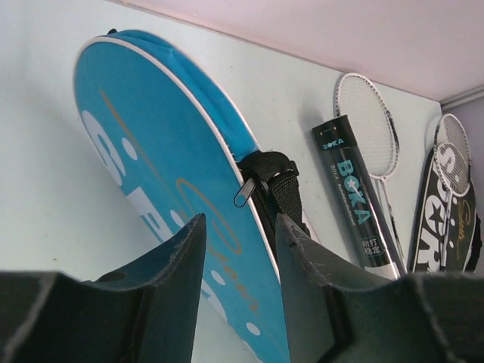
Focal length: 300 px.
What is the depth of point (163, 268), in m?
0.079
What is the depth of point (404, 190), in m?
0.686
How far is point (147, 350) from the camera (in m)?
0.066
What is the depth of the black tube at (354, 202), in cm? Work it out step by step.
Real size: about 5.9 cm
Opposite edges: (342, 207), (375, 194)
Apparent size = sqrt((375 - 342)^2 + (207 - 194)^2) = 35 px
Distance from the camera = focal length * real size / apparent size = 300 * 5.9 / 35 = 50.6 cm
